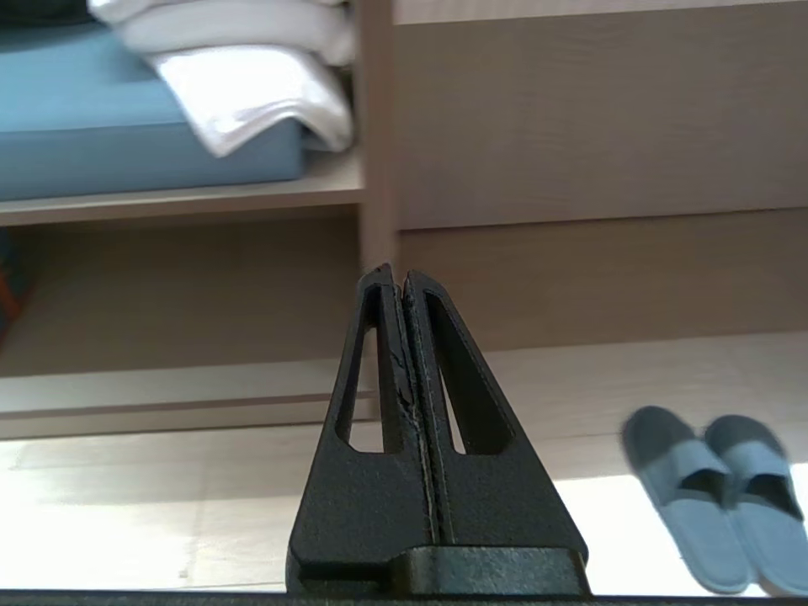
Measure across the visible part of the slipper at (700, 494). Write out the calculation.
True span: about 10.3 cm
Opposite edges: (662, 516), (730, 478)
Apparent span = sqrt((730 - 662)^2 + (516 - 478)^2) = 78 px
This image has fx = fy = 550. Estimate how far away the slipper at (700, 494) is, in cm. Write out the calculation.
Distance from the camera = focal length * true span / apparent span = 550 * 10.3 / 78 = 72.6 cm
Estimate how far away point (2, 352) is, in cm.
93.1
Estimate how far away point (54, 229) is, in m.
1.166
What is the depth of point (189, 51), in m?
0.629
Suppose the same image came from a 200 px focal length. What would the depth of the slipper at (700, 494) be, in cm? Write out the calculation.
Distance from the camera = focal length * true span / apparent span = 200 * 10.3 / 78 = 26.4 cm
